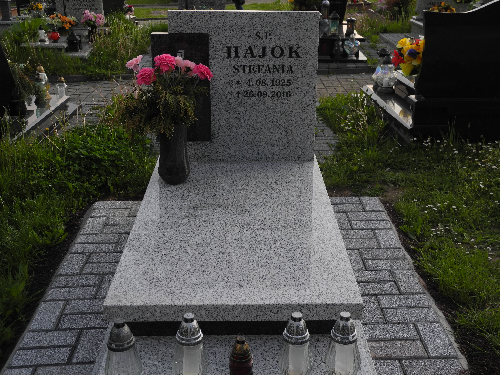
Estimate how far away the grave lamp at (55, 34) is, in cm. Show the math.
Edge pixels: (56, 28), (53, 42)
Actual size ≈ 20.5 cm
Apparent size = √((56 − 53)² + (42 − 28)²) = 14 px
Focal length ≈ 650 px
Depth = focal length × actual size / apparent size = 650 × 20.5 / 14 = 951.8 cm
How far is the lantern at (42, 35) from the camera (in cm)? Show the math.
Edge pixels: (41, 25), (42, 43)
Actual size ≈ 25.7 cm
Apparent size = √((42 − 41)² + (43 − 25)²) = 18 px
Depth = focal length × actual size / apparent size = 650 × 25.7 / 18 = 928.1 cm
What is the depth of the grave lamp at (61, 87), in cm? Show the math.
Edge pixels: (59, 74), (61, 98)
Actual size ≈ 22.9 cm
Apparent size = √((61 − 59)² + (98 − 74)²) = 24 px
Depth = focal length × actual size / apparent size = 650 × 22.9 / 24 = 620.2 cm
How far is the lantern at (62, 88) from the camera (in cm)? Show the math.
Edge pixels: (59, 74), (61, 98)
Actual size ≈ 22.7 cm
Apparent size = √((61 − 59)² + (98 − 74)²) = 24 px
Depth = focal length × actual size / apparent size = 650 × 22.7 / 24 = 614.8 cm
